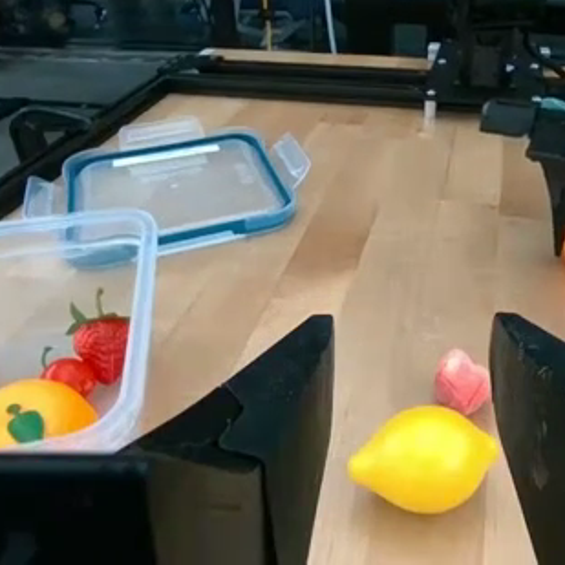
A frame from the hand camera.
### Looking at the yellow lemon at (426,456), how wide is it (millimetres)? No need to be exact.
45

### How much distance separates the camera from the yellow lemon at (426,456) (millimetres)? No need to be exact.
238

